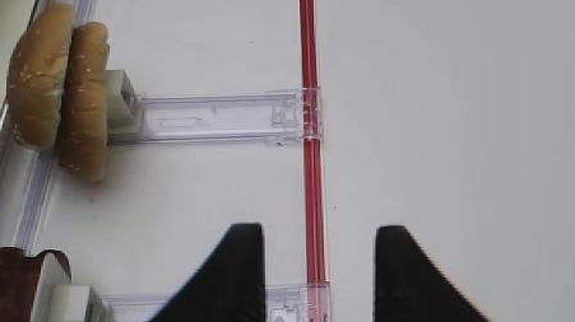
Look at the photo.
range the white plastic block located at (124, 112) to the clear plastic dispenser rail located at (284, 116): 0.099 m.
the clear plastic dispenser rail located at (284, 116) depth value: 0.404 m.
